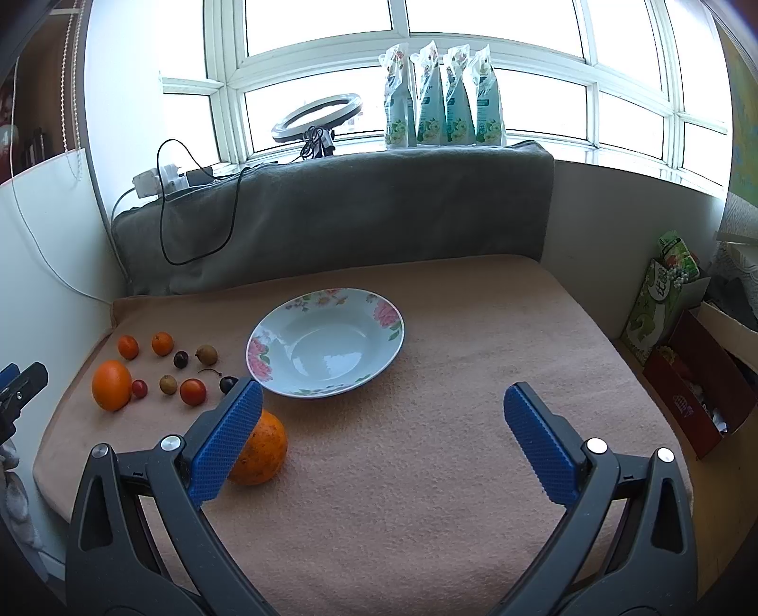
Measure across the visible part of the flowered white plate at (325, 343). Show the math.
Real size ≈ 17.7 cm
Edges: (248, 368), (401, 317)
Size in pixels = sqrt((401 - 248)^2 + (368 - 317)^2) = 161 px
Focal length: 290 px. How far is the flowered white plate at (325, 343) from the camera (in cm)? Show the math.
Distance = focal length * real size / size in pixels = 290 * 17.7 / 161 = 31.9 cm
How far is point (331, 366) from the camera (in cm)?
30.9
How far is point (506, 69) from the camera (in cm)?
83.5
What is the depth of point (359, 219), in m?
0.412
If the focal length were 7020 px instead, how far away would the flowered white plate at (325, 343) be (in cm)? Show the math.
Distance = focal length * real size / size in pixels = 7020 * 17.7 / 161 = 771.8 cm
